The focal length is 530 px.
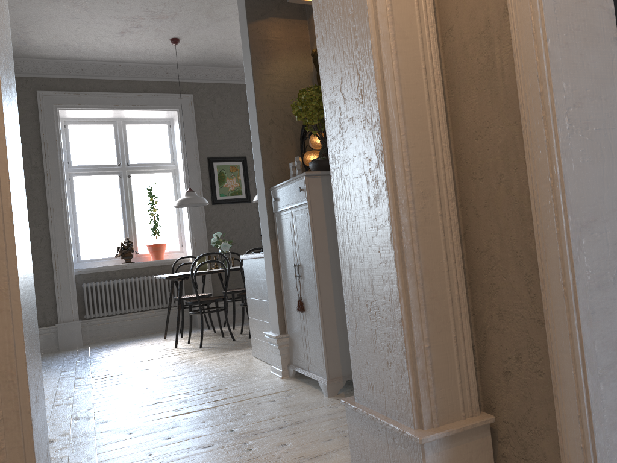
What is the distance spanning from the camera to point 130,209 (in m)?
6.82

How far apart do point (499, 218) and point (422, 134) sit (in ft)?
1.08

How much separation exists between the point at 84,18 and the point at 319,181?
358 centimetres

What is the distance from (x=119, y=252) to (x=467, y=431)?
19.3 feet

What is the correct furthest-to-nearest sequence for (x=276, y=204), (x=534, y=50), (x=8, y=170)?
(x=276, y=204), (x=534, y=50), (x=8, y=170)

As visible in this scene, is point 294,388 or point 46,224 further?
point 46,224

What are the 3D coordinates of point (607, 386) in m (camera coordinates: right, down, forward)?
(0.65, 0.37, 1.26)

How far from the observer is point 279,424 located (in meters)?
2.65

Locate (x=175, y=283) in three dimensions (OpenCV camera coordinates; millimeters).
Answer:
(-1872, 623, 6382)

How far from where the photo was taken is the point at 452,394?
5.06ft

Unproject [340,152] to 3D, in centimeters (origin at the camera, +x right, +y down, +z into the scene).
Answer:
(3, -26, 178)

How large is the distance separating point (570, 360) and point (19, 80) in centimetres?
664

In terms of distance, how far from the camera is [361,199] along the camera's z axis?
1.68 meters

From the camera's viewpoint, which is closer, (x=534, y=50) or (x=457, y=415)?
(x=534, y=50)

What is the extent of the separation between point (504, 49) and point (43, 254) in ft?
19.6

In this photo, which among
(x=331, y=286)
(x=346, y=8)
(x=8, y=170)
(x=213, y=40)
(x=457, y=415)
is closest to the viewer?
(x=8, y=170)

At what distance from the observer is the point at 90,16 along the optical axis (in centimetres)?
516

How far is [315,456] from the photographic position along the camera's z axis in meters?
2.19

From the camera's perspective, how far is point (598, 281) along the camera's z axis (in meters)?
1.27

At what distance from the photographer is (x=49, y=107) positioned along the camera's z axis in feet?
20.2

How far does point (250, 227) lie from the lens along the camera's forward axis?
7082mm

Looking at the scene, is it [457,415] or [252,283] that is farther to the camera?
[252,283]

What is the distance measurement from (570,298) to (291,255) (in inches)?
91.6
